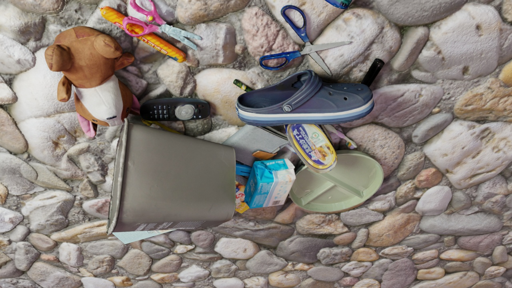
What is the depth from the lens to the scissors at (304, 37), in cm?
65.9
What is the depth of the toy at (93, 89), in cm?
64.2
